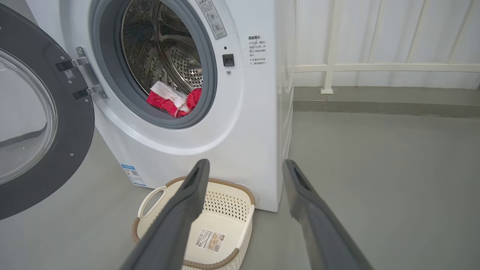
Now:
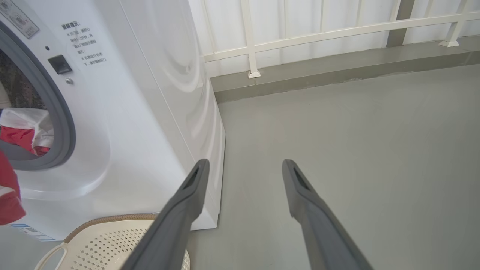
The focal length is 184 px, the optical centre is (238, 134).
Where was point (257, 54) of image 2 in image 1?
[334, 73]
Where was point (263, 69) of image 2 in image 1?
[336, 88]
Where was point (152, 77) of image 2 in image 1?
[281, 79]
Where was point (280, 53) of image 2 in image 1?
[356, 75]
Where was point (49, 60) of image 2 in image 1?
[223, 55]
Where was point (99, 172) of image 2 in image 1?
[212, 139]
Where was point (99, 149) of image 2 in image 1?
[221, 122]
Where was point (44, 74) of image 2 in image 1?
[213, 64]
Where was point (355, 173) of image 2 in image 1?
[420, 203]
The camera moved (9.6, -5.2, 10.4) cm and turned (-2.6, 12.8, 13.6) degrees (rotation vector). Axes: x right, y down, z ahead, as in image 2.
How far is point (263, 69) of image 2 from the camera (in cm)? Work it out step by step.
Same point in image 1: (336, 88)
Lens distortion: small
With the camera's turn undone = (336, 88) rotated by (2.6, -12.8, -13.6) degrees = (276, 67)
Parallax in x = 276 - 263 = 13 px
Pixels from centre = 276 - 238 = 38 px
Depth = (focal length × move right - pixels from centre × move ahead) / parallax = (184 × 9.6 - 38 × 10.4) / 13 = (1766.4 - 395.2) / 13 = 1371.2 / 13 = 105.5 cm
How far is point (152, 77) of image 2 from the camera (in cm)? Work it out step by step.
Same point in image 1: (281, 79)
Lens distortion: small
With the camera's turn undone = (281, 79) rotated by (2.6, -12.8, -13.6) degrees = (225, 67)
Parallax in x = 225 - 152 = 73 px
Pixels from centre = 225 - 238 = -13 px
Depth = (focal length × move right - pixels from centre × move ahead) / parallax = (184 × 9.6 - (-13) × 10.4) / 73 = (1766.4 - (-135.2)) / 73 = 1901.6 / 73 = 26.0 cm
